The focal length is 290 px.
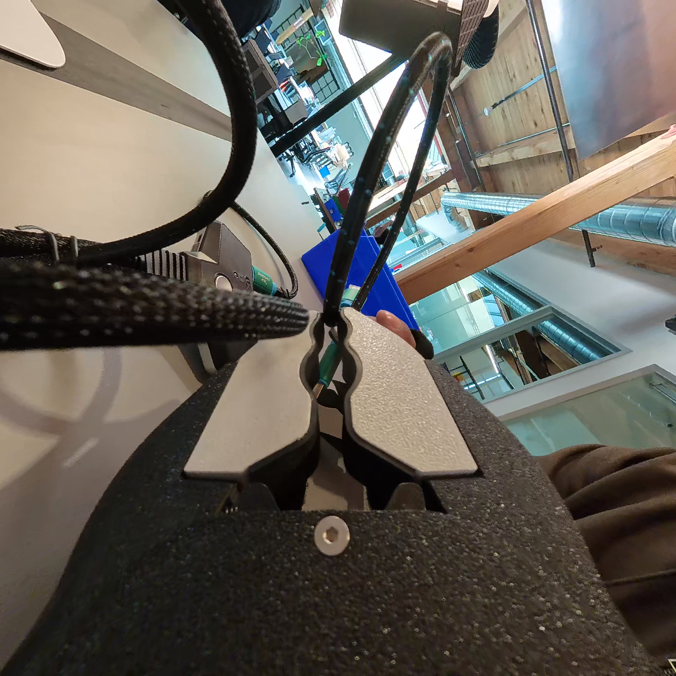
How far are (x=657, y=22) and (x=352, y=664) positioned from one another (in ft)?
8.369

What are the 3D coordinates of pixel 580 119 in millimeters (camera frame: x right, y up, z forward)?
(1297, 1176, 1599)

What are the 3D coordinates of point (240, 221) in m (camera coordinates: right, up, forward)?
(-0.105, 0.126, 0.313)

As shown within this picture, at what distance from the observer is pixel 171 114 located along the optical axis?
0.274 metres

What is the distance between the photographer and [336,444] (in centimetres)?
21.3

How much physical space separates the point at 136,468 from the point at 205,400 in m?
0.022

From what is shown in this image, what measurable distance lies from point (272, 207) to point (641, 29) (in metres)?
2.248

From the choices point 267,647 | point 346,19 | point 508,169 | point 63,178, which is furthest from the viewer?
point 508,169

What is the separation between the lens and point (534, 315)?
308.3 cm

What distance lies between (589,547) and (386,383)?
0.364 m

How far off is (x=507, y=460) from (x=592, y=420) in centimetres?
268.2

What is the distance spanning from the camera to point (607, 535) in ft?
0.955

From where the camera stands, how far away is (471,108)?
4.919 meters

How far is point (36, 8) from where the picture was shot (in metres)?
0.176

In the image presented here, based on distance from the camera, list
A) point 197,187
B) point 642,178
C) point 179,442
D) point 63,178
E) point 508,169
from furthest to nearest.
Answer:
point 508,169, point 642,178, point 197,187, point 63,178, point 179,442

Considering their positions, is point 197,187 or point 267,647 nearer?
point 267,647

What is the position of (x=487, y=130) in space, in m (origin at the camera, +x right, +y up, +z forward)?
(2.401, 3.373, 4.799)

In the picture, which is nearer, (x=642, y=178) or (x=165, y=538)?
(x=165, y=538)

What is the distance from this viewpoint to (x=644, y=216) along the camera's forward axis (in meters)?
1.812

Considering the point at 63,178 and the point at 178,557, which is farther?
the point at 63,178

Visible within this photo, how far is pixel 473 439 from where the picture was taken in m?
0.071

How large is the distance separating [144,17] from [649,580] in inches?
28.84

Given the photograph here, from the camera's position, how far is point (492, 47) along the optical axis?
1110 millimetres
